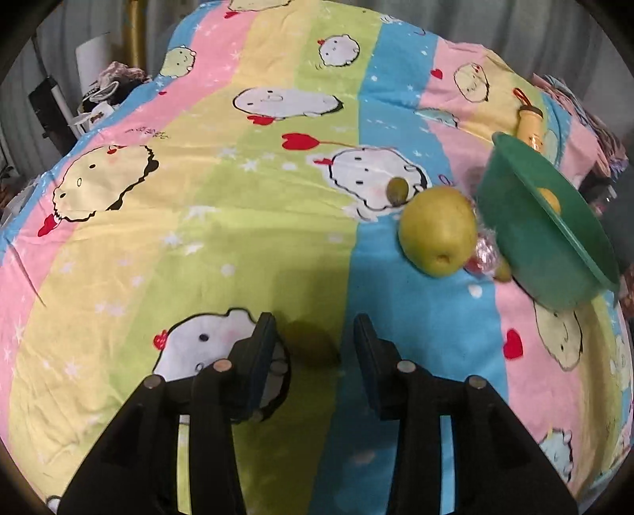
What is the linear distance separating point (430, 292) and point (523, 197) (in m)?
0.102

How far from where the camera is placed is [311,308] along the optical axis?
0.131 metres

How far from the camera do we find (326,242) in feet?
0.519

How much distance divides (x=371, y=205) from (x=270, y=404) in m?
0.155

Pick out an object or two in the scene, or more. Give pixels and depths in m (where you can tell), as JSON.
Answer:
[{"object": "striped cartoon blanket", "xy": [237, 197], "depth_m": 0.174}, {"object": "yellow-green pear", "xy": [438, 229], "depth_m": 0.124}, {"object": "small green fruit", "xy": [397, 191], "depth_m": 0.188}, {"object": "bowl", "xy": [531, 234]}]

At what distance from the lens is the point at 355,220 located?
17.3 centimetres

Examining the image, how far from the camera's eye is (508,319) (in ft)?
0.452

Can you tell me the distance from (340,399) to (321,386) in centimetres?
1.1

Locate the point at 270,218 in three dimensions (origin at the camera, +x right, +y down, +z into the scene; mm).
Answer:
(-33, -28, 164)

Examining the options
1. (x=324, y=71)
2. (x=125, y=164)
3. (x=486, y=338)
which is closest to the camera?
(x=486, y=338)

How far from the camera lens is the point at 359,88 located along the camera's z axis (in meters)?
0.377

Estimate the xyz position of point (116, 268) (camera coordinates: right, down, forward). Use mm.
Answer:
(-140, 6, 126)

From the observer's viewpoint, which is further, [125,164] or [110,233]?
[125,164]

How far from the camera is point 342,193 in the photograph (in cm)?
19.0

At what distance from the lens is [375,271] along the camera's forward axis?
0.150 meters

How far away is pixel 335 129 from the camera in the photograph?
10.30 inches

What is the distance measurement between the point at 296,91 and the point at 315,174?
0.830 feet
